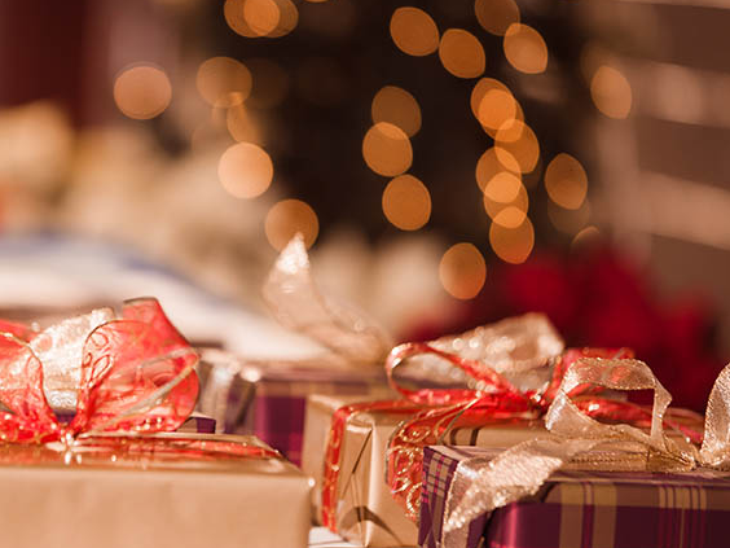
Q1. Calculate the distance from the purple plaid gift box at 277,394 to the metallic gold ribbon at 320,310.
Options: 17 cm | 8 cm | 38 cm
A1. 8 cm

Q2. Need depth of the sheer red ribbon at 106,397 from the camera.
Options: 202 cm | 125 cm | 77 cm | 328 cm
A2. 125 cm

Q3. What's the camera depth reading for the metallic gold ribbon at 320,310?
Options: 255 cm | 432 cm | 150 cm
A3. 150 cm

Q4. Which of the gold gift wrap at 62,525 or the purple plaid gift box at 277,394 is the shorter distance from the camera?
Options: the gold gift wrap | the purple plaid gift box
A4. the gold gift wrap

